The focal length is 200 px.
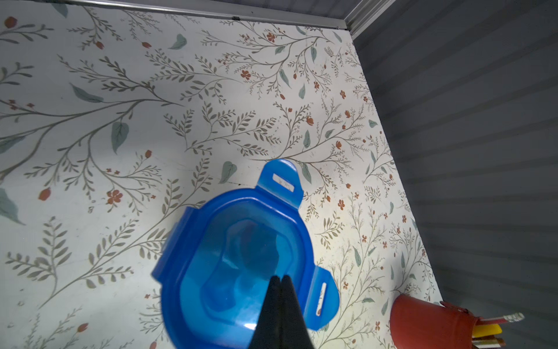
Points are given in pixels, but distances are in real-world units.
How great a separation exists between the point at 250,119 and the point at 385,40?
402 millimetres

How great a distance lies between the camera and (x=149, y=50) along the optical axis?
0.757 feet

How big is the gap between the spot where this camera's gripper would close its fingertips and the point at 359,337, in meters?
0.328

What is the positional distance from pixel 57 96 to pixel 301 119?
29.0 cm

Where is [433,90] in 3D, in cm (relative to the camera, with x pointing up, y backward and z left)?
(16.6, -41.2, -32.9)

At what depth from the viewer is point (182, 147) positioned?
0.231 m

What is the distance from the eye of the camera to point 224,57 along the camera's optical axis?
27.9 centimetres

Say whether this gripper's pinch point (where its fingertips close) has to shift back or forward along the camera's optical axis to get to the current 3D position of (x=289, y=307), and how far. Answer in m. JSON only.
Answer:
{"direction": "back", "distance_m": 0.023}

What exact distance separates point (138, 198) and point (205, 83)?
0.156 meters

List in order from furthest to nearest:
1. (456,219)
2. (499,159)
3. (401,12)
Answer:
(456,219) → (401,12) → (499,159)

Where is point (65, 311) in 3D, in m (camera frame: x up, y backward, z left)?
(-0.108, -0.165, 0.179)

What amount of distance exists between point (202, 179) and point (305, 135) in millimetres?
181

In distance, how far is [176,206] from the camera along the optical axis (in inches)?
8.62

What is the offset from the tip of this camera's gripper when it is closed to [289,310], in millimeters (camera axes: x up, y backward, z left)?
(4, 23, -4)

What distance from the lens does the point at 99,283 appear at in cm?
17.8

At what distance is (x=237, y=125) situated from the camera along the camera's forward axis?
272 millimetres

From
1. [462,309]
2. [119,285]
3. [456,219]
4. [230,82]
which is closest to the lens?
[119,285]

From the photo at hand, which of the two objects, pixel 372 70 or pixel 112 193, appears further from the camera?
pixel 372 70

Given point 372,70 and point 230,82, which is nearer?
point 230,82

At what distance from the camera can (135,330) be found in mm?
185

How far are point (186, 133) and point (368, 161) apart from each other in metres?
0.346

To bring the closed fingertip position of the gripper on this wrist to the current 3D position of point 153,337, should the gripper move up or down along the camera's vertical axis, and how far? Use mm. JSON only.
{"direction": "down", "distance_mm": 98}

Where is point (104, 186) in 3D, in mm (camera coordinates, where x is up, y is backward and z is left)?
(-11, -190, 169)

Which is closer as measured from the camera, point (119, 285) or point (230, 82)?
point (119, 285)

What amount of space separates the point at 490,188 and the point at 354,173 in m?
0.273

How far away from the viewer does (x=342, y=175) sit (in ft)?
1.185

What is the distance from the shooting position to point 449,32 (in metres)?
0.368
